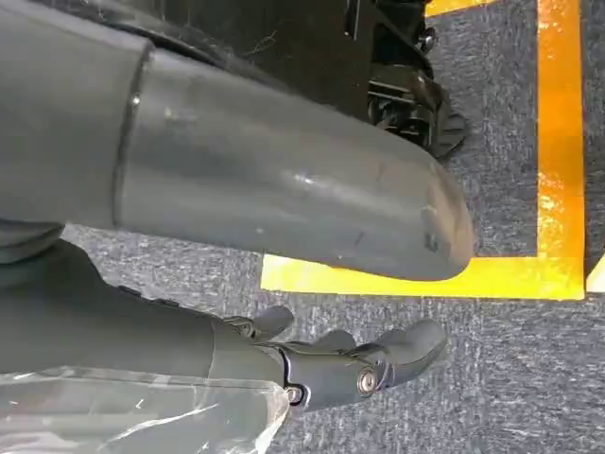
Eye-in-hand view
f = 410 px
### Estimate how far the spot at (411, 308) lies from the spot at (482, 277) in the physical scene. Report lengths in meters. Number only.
0.127

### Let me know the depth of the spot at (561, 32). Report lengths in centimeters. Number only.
68.2

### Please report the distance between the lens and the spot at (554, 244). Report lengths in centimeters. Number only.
59.6

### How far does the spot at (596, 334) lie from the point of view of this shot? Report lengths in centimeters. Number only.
54.0

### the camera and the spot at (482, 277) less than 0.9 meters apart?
Yes.

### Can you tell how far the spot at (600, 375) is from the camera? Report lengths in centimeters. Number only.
52.5

